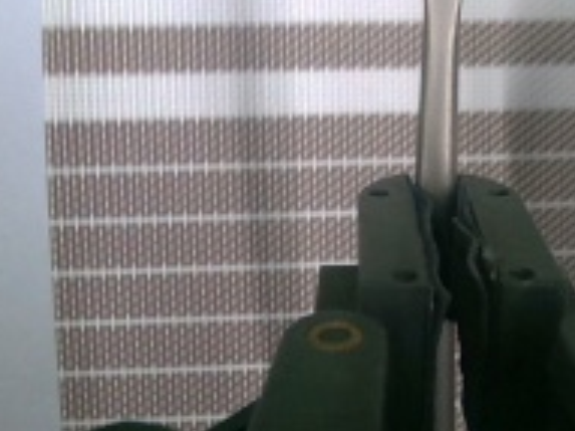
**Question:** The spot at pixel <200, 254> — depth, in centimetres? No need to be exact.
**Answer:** 17 centimetres

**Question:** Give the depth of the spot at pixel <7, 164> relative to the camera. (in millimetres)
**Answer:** 172 millimetres

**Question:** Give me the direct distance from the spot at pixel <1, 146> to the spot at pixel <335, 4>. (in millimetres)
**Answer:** 90 millimetres

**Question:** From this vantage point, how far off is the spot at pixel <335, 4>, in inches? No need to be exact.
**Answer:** 6 inches

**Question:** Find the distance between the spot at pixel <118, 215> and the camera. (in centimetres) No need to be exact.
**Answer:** 17 centimetres

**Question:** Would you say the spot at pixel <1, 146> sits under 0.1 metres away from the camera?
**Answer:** No

